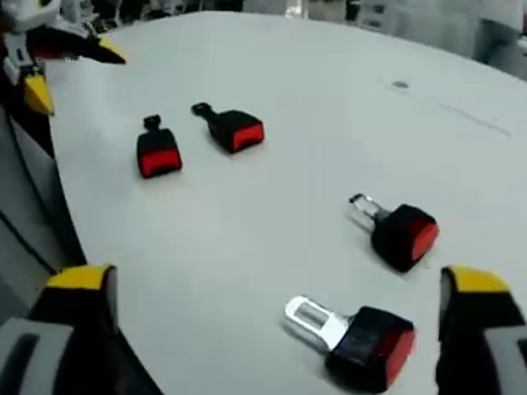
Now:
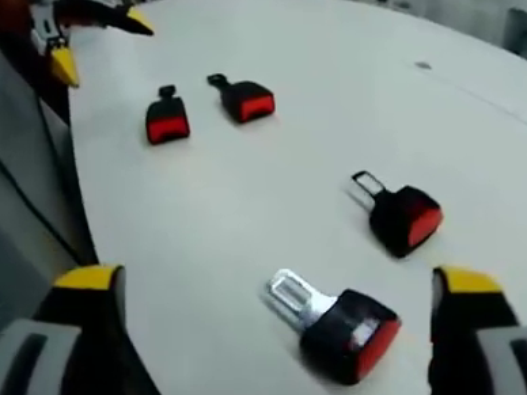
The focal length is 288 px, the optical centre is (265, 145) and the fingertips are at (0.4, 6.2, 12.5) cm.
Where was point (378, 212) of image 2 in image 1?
[378, 232]
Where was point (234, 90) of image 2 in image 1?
[222, 120]
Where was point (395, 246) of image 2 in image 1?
[398, 262]
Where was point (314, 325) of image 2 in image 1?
[339, 344]
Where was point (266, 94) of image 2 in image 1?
[255, 123]
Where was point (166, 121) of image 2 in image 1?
[157, 154]
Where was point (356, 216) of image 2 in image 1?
[358, 237]
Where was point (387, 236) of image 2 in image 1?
[389, 254]
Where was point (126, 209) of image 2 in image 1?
[127, 247]
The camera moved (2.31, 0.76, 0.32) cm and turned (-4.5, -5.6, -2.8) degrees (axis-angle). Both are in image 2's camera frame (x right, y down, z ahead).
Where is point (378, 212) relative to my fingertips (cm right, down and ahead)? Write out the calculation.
Same point in image 1: (378, 232)
Lens distortion: too large to triangulate
Estimated depth ≈ 20.3 cm
Right of the camera ≈ 8.6 cm
Down from the camera ≈ 5.1 cm
From the fingertips = (right, down, depth) - fingertips = (8.6, 5.1, 20.3) - (0.4, 6.2, 12.5) = (8.2, -1.1, 7.8) cm
Is that point where the fingertips would close? no
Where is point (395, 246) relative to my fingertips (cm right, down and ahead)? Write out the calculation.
Same point in image 1: (398, 262)
Lens distortion: too large to triangulate
Estimated depth ≈ 18.6 cm
Right of the camera ≈ 9.6 cm
Down from the camera ≈ 7.4 cm
From the fingertips = (right, down, depth) - fingertips = (9.6, 7.4, 18.6) - (0.4, 6.2, 12.5) = (9.2, 1.2, 6.1) cm
Is that point where the fingertips would close? no
